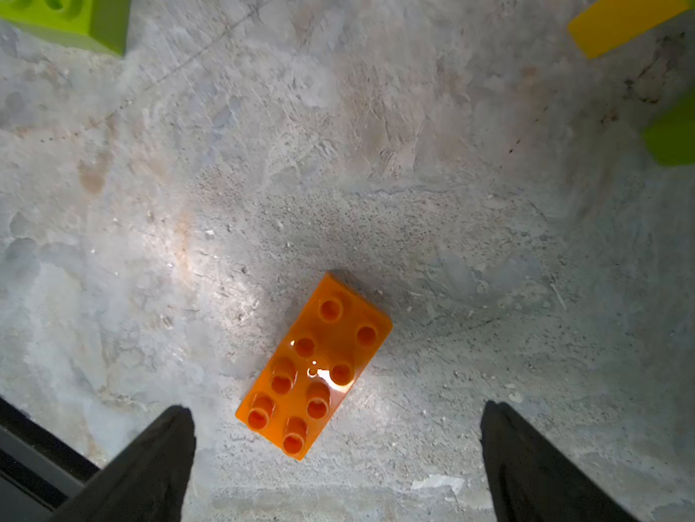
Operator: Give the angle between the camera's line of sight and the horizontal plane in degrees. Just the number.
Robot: 78
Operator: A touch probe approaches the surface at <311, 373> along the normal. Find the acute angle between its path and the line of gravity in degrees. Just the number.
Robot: 7
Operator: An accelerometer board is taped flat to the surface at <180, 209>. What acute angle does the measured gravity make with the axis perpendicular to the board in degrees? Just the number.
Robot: 0
